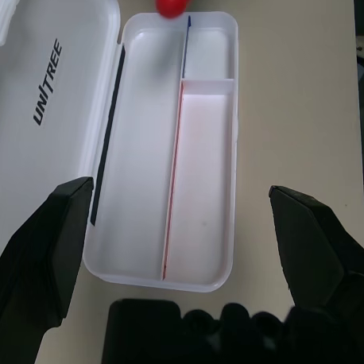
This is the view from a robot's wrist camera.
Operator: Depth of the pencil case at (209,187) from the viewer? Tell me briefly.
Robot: From the lens, the pencil case at (209,187) is about 7.8 inches away.
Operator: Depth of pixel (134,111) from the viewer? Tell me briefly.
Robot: From the lens, pixel (134,111) is about 8.7 inches away.
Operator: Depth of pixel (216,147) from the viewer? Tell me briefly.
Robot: From the lens, pixel (216,147) is about 8.2 inches away.
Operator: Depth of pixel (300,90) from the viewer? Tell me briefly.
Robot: From the lens, pixel (300,90) is about 8.8 inches away.
